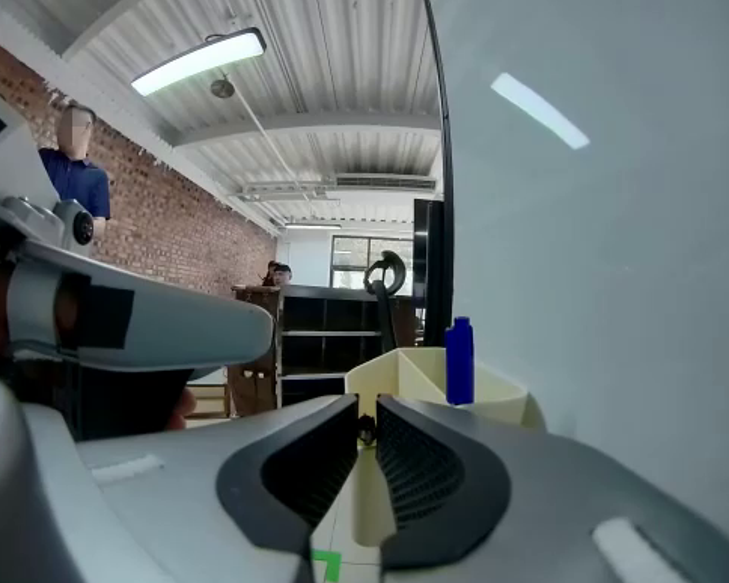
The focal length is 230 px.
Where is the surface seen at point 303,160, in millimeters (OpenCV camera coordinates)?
(-865, -1825, 2868)

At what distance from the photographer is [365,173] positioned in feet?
9.422

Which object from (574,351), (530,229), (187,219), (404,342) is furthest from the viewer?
(187,219)

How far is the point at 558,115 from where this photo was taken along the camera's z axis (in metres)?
0.084

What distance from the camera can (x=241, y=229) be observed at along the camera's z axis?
3864 millimetres

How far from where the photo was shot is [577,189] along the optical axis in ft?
0.270

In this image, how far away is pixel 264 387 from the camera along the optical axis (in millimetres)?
1336

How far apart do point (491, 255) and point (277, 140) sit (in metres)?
3.151

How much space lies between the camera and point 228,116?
1943mm

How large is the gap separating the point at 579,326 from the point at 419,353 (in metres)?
0.144

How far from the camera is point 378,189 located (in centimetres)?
295.5

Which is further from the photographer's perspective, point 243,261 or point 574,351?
point 243,261

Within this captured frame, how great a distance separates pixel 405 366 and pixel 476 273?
3.95 inches

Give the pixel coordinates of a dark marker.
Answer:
(366, 433)

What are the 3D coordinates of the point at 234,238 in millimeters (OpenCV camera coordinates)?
(-2308, -921, 3682)

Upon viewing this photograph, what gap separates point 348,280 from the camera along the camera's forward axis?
429.5 centimetres

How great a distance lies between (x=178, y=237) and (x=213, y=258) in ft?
2.502

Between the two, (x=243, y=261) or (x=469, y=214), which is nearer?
(x=469, y=214)
